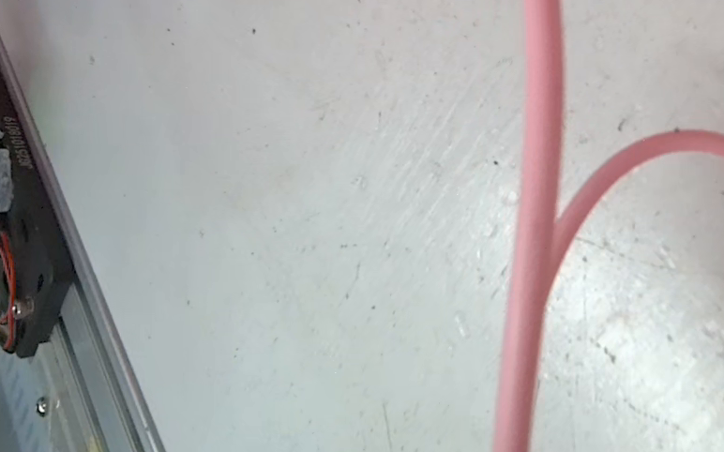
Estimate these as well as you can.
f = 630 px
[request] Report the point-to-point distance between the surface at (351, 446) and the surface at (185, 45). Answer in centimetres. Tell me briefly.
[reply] Approximately 17 centimeters.
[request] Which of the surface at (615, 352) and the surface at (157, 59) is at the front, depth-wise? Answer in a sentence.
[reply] That's the surface at (615, 352).
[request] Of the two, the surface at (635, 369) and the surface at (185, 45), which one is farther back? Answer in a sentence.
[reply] The more distant is the surface at (185, 45).
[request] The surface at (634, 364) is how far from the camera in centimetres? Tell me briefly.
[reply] Around 14 centimeters.
